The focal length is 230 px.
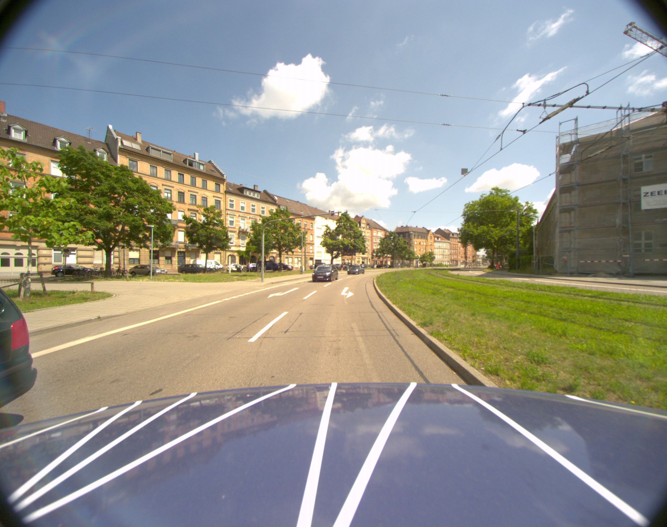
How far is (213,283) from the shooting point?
18.6 metres

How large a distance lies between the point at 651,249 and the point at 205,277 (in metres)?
40.8

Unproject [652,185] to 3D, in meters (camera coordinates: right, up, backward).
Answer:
(26.66, 6.80, -19.66)

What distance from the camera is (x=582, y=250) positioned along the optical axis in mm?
21192

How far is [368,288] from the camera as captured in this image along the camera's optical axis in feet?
50.3

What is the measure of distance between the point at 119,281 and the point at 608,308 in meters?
29.2

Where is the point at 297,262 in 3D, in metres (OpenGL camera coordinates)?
(-10.03, 0.86, -63.80)

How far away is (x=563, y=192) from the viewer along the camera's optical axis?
23.6 meters

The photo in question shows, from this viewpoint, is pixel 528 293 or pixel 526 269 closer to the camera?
pixel 528 293

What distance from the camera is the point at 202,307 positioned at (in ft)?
32.1

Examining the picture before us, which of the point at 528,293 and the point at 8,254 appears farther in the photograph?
the point at 8,254

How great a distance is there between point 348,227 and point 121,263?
3861cm

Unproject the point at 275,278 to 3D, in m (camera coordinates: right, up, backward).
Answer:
(-6.84, -1.38, -26.93)

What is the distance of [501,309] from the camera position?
299 inches

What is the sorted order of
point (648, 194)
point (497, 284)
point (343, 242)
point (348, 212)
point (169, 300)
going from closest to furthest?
1. point (169, 300)
2. point (497, 284)
3. point (648, 194)
4. point (343, 242)
5. point (348, 212)

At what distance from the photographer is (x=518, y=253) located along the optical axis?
32122 millimetres

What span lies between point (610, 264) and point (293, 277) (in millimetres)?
30734

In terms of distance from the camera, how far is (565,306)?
7.85 meters

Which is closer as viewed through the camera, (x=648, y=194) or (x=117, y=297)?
(x=117, y=297)

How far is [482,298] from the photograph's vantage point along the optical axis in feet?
32.5

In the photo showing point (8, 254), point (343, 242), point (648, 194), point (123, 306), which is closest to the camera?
point (123, 306)

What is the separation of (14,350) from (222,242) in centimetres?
2951

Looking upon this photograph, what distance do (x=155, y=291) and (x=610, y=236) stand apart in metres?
36.6
